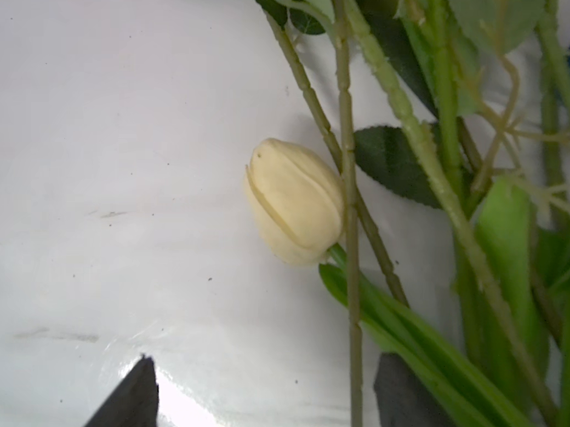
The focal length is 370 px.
the cream tulip bud real width ... 3.2 centimetres
viewer distance to the cream tulip bud ... 12.0 centimetres
